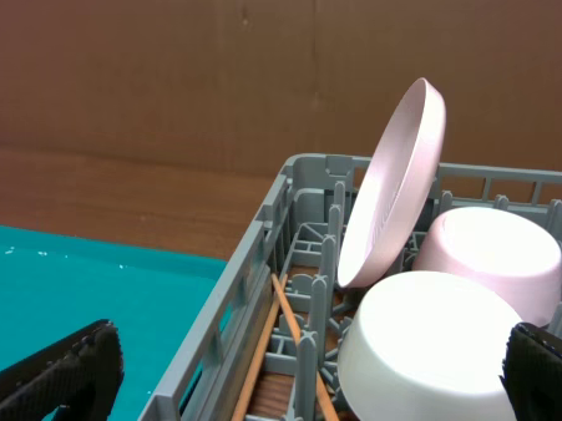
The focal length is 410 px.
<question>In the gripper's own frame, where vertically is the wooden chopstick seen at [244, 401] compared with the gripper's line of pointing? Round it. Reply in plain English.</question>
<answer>0.16 m down.</answer>
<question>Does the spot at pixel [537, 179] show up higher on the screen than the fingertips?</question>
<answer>Yes.</answer>
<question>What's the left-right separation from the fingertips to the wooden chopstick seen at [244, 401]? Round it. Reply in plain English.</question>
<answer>Roughly 0.04 m to the left for the wooden chopstick seen at [244, 401].</answer>
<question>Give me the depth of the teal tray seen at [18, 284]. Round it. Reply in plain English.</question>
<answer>About 0.39 m from the camera.</answer>
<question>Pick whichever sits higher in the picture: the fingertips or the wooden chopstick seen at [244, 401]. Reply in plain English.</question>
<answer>The fingertips are higher in the picture.</answer>
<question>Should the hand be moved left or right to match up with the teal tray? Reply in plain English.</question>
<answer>For the teal tray, it's left.</answer>
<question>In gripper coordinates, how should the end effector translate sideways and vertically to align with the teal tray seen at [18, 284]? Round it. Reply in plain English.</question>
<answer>The in-plane displacement from the gripper axis to the teal tray seen at [18, 284] amounts to 0.29 m to the left and 0.17 m down.</answer>
